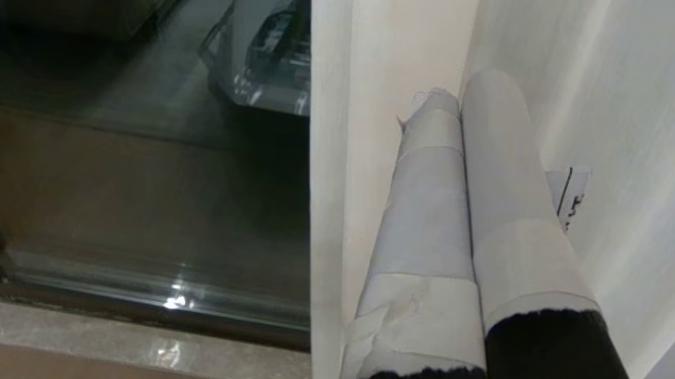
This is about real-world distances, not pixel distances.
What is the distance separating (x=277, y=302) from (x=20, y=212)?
496 millimetres

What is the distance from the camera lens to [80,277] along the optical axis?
1314 millimetres

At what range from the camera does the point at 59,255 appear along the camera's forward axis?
1258mm

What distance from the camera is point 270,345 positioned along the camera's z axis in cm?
128.9

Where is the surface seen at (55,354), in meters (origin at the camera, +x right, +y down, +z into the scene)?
(-0.561, 0.328, 1.296)

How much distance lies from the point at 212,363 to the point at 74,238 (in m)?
0.363

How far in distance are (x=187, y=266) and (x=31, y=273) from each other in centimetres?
37.6

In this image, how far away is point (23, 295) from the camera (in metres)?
1.342

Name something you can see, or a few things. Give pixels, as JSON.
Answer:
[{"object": "small white tag", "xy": [572, 191]}]

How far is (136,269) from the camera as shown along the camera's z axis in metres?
1.239

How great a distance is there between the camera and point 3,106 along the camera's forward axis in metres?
0.937

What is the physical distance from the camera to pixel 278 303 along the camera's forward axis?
124.3 cm

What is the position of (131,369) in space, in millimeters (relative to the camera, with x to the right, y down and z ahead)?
(-405, 356, 1271)

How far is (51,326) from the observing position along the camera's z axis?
1329 mm
